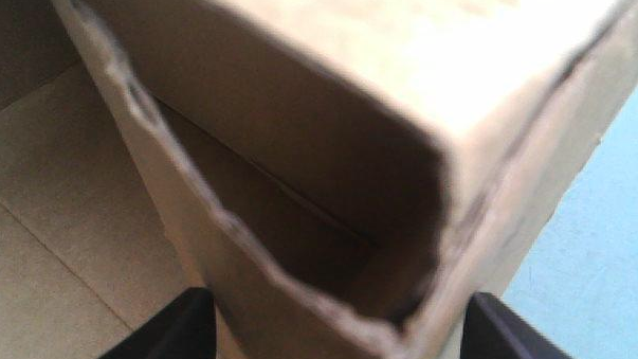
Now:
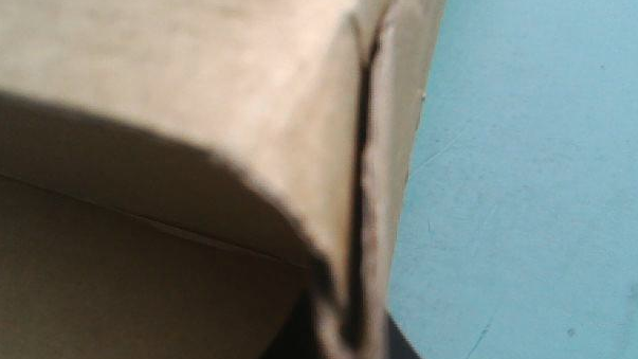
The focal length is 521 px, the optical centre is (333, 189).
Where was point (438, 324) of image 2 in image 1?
out of view
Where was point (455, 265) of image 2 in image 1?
[553, 319]
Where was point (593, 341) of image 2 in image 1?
out of view
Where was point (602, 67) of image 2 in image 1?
out of view
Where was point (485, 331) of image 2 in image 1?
out of view
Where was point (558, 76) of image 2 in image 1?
out of view
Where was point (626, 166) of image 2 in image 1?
out of view
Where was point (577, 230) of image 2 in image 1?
out of view
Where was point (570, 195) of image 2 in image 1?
out of view
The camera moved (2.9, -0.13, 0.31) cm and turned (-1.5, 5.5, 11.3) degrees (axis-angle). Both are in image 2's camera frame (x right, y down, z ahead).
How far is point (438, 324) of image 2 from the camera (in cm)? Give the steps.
Match in image 1: out of view, so can't triangulate
Depth by eye ≈ 23.7 cm
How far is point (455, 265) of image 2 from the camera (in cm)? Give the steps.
Match in image 1: (553, 319)
Lens distortion: small
Without the rotation = (553, 319) rotated by (1.5, -5.5, -11.3) degrees = (514, 261)
Shift in x = 514 − 455 = 59 px
Pixels from centre = 514 − 333 = 181 px
Depth = (focal length × move right − pixels from centre × move ahead) ÷ shift = (521 × 2.9 − 181 × 0.31) ÷ 59 = (1510.9 − 56.11) ÷ 59 = 1454.79 ÷ 59 = 24.7 cm
